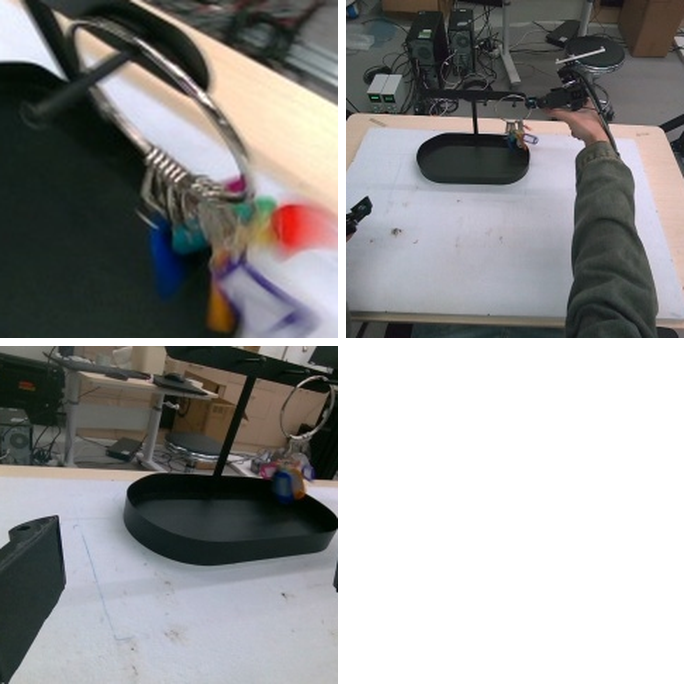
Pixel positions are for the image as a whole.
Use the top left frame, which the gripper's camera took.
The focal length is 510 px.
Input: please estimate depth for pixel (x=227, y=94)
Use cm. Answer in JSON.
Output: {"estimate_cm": 39.5}
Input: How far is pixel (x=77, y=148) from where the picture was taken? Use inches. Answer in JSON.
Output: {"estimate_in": 14.3}
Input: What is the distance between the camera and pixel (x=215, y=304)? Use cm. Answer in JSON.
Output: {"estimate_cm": 26.9}
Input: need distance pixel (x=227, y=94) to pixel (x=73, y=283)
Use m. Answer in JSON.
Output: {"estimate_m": 0.184}
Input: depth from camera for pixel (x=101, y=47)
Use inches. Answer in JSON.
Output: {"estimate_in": 16.6}
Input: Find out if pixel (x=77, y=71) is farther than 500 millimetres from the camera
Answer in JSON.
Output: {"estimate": false}
